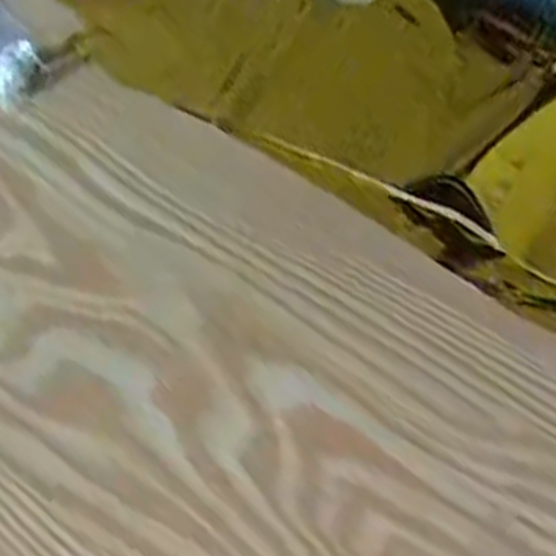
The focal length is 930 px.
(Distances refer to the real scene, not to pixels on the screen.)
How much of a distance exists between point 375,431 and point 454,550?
57mm

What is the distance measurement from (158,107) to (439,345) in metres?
0.21

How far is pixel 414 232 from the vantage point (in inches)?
17.21

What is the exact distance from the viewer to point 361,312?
401 millimetres

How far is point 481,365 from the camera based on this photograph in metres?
0.38

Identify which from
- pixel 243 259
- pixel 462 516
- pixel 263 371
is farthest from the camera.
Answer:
pixel 243 259

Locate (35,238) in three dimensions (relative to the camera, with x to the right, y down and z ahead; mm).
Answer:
(-113, -18, 435)

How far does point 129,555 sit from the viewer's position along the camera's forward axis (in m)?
0.33

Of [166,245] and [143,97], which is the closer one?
[166,245]

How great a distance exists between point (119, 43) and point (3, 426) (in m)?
0.25

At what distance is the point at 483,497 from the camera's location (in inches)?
13.40

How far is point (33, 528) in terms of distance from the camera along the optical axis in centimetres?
33.6

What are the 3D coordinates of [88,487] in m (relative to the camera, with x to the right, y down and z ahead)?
(-0.072, 0.079, 0.346)

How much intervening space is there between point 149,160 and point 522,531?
0.842 feet

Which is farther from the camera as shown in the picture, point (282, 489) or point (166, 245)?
point (166, 245)

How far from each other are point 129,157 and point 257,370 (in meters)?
0.15

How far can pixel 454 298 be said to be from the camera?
1.329 ft

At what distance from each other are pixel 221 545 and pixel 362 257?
15.2cm

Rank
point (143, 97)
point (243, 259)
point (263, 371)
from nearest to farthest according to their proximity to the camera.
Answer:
point (263, 371) < point (243, 259) < point (143, 97)

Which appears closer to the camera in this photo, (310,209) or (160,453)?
(160,453)

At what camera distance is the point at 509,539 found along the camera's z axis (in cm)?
32.9

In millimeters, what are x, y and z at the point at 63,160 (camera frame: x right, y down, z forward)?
(-108, -59, 471)

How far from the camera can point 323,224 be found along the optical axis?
43.7 cm
